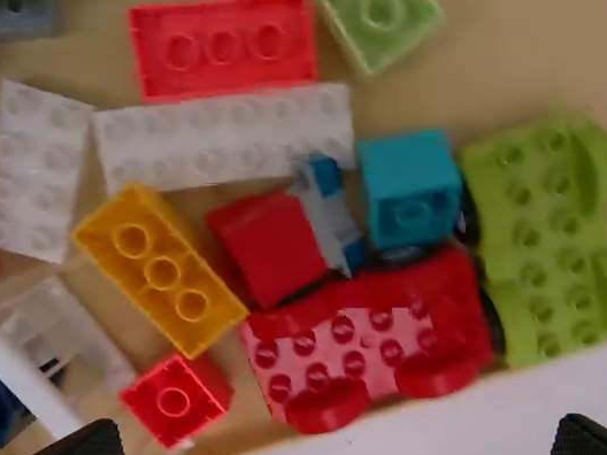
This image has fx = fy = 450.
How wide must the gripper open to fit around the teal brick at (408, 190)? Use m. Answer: Somewhere near 0.034 m.
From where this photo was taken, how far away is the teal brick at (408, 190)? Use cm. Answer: Approximately 15.8 cm.
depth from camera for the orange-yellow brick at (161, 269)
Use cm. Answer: I'd estimate 17.2 cm.
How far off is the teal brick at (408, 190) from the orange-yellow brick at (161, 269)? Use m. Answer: Estimated: 0.098 m.
